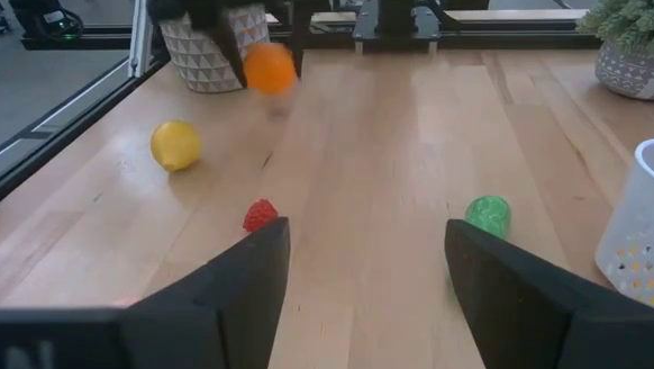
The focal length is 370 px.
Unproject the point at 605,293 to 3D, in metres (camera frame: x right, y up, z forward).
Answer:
(0.049, -0.019, 0.062)

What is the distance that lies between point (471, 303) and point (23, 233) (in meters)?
0.355

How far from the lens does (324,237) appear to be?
10.91 inches

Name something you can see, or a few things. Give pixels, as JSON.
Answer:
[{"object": "patterned plant pot", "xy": [208, 50]}]

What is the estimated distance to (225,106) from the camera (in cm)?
44.5

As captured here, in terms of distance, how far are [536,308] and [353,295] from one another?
0.181 metres

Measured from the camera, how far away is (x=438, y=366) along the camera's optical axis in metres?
0.202

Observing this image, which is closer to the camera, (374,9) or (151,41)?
(151,41)

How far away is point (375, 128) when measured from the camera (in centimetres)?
38.4

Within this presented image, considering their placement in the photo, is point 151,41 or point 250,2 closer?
point 250,2

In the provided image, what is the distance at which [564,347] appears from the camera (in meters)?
0.059

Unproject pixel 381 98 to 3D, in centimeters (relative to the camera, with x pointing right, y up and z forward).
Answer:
(6.6, 10.3, 43.4)

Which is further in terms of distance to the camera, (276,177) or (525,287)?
(276,177)

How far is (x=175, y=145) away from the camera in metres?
0.327

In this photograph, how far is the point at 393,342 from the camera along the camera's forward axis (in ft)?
0.701

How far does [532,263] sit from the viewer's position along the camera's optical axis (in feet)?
0.242

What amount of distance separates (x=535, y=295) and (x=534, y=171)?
0.954ft

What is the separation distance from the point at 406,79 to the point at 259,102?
19.0 centimetres
